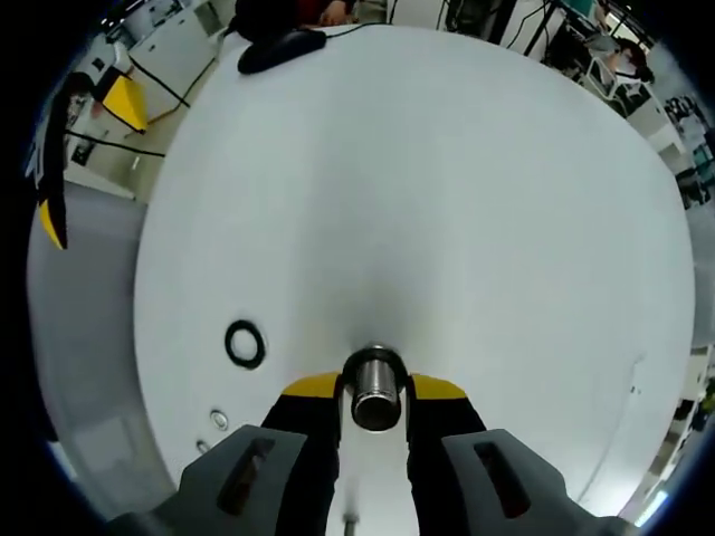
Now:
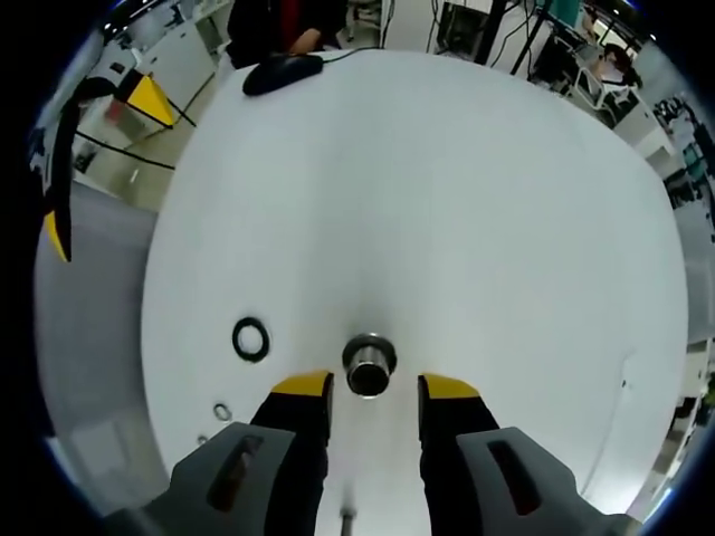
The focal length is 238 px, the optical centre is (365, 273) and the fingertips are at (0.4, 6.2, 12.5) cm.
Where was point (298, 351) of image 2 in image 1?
[296, 357]
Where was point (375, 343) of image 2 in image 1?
[383, 357]
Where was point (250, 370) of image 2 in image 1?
[245, 376]
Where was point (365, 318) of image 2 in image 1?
[367, 323]
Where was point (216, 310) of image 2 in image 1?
[207, 312]
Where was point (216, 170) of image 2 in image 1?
[207, 155]
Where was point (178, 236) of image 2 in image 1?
[167, 229]
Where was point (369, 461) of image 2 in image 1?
[372, 466]
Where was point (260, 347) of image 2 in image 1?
[254, 353]
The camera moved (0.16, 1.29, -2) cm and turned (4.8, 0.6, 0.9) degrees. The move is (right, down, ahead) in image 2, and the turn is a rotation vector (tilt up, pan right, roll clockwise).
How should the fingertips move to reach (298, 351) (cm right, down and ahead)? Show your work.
Same point in image 1: (296, 357)
Lens distortion: small
With the camera's turn undone = (296, 357) rotated by (-4.8, -0.6, -0.9) degrees = (292, 382)
Parallax in y = 382 - 351 = 31 px
Pixels from centre = 382 - 273 = 109 px
Depth = (focal length * move down - pixels from centre * move ahead) / parallax = (238 * 1.29 - 109 * (-2)) / 31 = (307.02 - (-218)) / 31 = 525.02 / 31 = 16.9 cm
Right of the camera: about -5.1 cm
Down from the camera: about 5.9 cm
Offset = (right, down, depth) - fingertips = (-5.1, 5.9, 16.9) - (0.4, 6.2, 12.5) = (-5.5, -0.3, 4.4) cm
Would the fingertips close on that exact spot? no
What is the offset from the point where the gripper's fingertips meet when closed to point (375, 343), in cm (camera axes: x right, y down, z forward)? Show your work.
Same point in image 1: (383, 357)
Lens distortion: small
With the camera's turn undone = (383, 357) rotated by (-4.8, -0.6, -0.9) degrees = (383, 380)
Parallax in y = 380 - 343 = 37 px
Pixels from centre = 380 - 273 = 107 px
Depth = (focal length * move down - pixels from centre * move ahead) / parallax = (238 * 1.29 - 107 * (-2)) / 37 = (307.02 - (-214)) / 37 = 521.02 / 37 = 14.1 cm
Right of the camera: about 0.6 cm
Down from the camera: about 4.3 cm
Offset = (right, down, depth) - fingertips = (0.6, 4.3, 14.1) - (0.4, 6.2, 12.5) = (0.2, -1.9, 1.6) cm
Would the fingertips close on that exact spot? no
